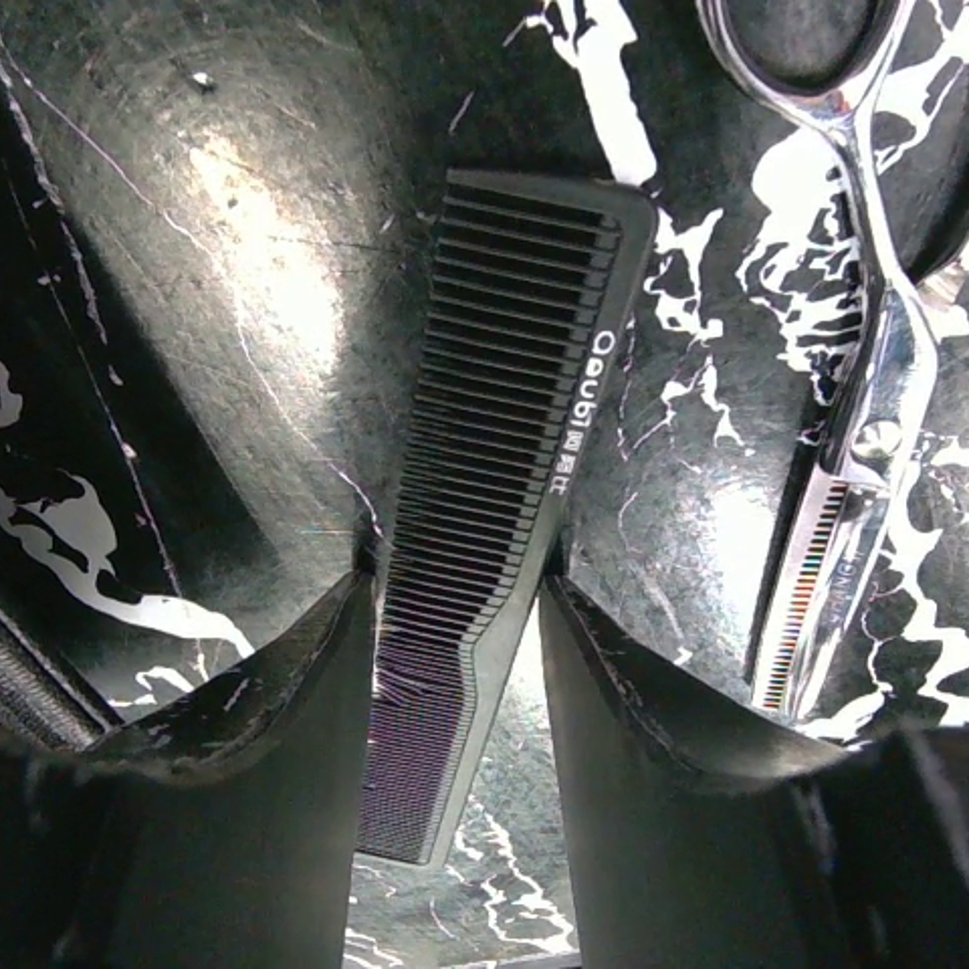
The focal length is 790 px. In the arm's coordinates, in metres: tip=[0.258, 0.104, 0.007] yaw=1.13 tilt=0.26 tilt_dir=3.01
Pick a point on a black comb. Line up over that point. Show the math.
Black comb: pixel (540, 261)
Spot straight below the gripper: (455, 587)
Offset right in the picture ≈ 0.014 m
Offset up in the picture ≈ 0.064 m
Picture right, in the arm's axes = (cos(yaw), sin(yaw)) = (cos(1.13), sin(1.13)) = (0.427, 0.904)
Picture up, in the arm's axes = (-sin(yaw), cos(yaw)) = (-0.904, 0.427)
Move = offset right × picture right + offset up × picture up = 0.014 × (0.427, 0.904) + 0.064 × (-0.904, 0.427) = (-0.052, 0.040) m
New position = tip + move = (0.258, 0.104) + (-0.052, 0.040) = (0.206, 0.144) m
Distance to move = √((-0.052)² + 0.040²) = 0.066 m
Lined up before the move (within 0.02 m)? 0.066 ≥ 0.02, so no
